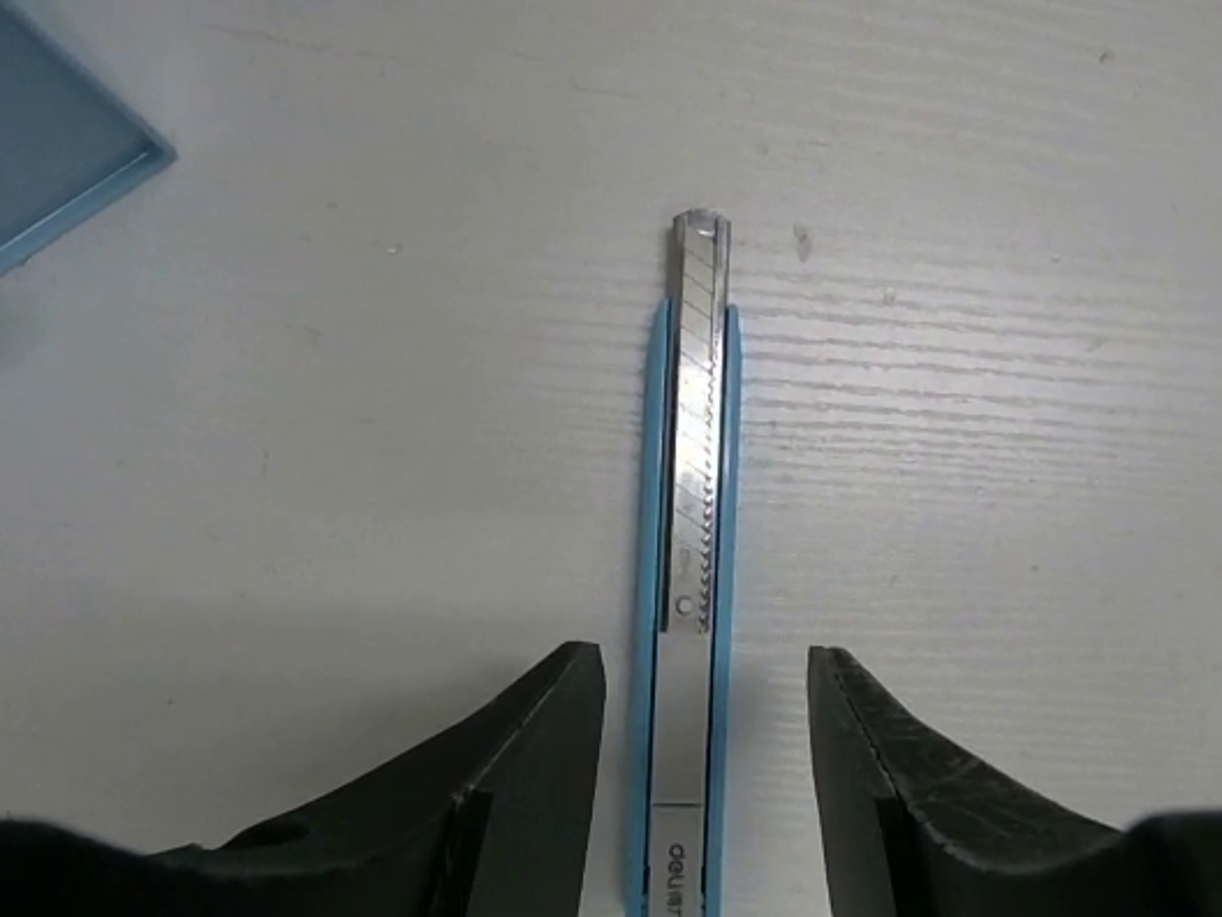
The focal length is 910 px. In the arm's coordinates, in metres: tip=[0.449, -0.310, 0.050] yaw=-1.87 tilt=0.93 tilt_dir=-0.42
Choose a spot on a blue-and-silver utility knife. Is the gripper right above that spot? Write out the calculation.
Blue-and-silver utility knife: pixel (688, 515)
Going straight down, the gripper lands at: (684, 650)
Error right in the image: about 0.000 m
Error up in the image: about 0.026 m
Image right, in the arm's axes = (cos(yaw), sin(yaw)) = (cos(-1.87), sin(-1.87)) = (-0.295, -0.956)
Image up, in the arm's axes = (-sin(yaw), cos(yaw)) = (0.956, -0.295)
Move = error right * image right + error up * image up = 0.000 * (-0.295, -0.956) + 0.026 * (0.956, -0.295) = (0.025, -0.008) m
Target = tip + move = (0.449, -0.310) + (0.025, -0.008) = (0.474, -0.318) m
Length of the move = sqrt(0.025^2 + (-0.008)^2) = 0.026 m
Lined up (within 0.02 m)? 0.026 >= 0.02, so no
